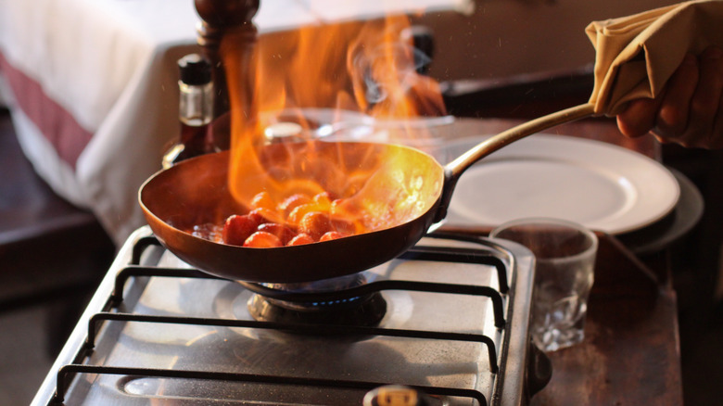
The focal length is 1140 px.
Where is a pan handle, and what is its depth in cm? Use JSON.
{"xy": [501, 142], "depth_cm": 97.5}
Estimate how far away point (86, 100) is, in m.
1.90
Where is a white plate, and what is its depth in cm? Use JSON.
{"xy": [563, 184], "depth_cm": 140.4}
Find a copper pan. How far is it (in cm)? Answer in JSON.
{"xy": [324, 257], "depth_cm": 88.3}
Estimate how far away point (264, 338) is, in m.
0.98
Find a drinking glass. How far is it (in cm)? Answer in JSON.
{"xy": [556, 276], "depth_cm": 108.1}
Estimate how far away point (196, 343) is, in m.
0.97
